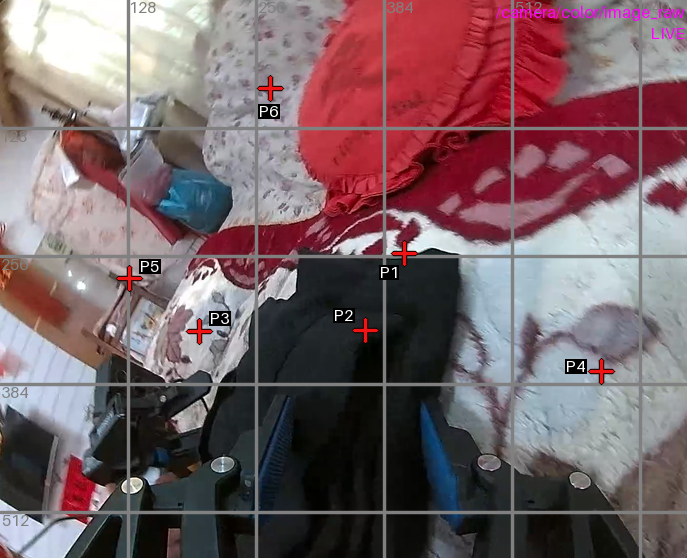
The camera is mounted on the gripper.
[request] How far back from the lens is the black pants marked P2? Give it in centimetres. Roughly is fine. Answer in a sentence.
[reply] It's about 12 cm away.
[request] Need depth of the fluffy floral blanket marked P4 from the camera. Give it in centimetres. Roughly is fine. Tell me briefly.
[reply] 7 cm, roughly.
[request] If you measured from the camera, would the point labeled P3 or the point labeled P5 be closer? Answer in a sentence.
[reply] The point labeled P3 is the nearer one.
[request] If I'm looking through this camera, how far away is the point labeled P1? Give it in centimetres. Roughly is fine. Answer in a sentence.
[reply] I'd estimate 19 cm.
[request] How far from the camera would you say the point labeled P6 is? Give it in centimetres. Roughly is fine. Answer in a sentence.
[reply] The camera is 61 cm from the point labeled P6.
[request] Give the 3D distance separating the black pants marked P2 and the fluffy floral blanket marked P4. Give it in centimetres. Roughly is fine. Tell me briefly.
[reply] roughly 9 cm
